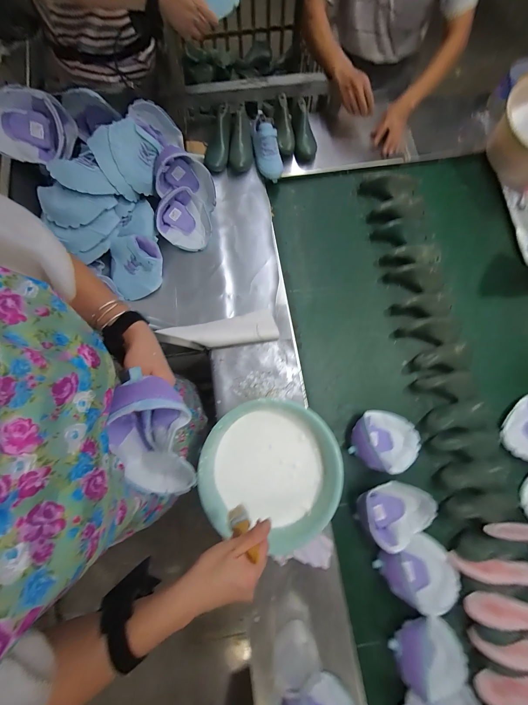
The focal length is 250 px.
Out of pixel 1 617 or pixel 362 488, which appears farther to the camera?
pixel 362 488

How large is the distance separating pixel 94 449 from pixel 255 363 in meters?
0.50

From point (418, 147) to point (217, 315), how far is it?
90.4 cm

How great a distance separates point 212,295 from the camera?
747 mm

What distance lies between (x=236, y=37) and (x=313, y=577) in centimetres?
218.3

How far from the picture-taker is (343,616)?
1.949ft

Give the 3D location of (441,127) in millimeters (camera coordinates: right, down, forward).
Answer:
(598, -757, 859)

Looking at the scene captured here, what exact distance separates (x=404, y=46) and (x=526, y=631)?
1779 mm

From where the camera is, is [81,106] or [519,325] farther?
[519,325]

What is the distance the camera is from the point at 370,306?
2.608ft

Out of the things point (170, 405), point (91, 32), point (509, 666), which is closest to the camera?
point (170, 405)

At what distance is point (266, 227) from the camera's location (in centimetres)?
78.4

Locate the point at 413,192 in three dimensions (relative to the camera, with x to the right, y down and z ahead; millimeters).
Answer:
(488, -522, 831)

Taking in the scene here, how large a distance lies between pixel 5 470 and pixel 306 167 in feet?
3.35

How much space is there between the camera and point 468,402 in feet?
2.29

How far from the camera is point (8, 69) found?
80.4 centimetres

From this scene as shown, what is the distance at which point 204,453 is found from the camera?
0.56 meters

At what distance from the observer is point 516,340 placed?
817 millimetres

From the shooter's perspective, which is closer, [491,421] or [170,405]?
[170,405]

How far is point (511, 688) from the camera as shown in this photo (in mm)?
578

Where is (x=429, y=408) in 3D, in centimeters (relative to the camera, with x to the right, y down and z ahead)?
(46.6, 15.7, 71.8)

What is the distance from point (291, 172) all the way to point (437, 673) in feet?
4.49

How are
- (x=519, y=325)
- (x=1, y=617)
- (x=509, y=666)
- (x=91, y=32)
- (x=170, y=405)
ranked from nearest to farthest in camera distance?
(x=1, y=617) → (x=170, y=405) → (x=509, y=666) → (x=91, y=32) → (x=519, y=325)
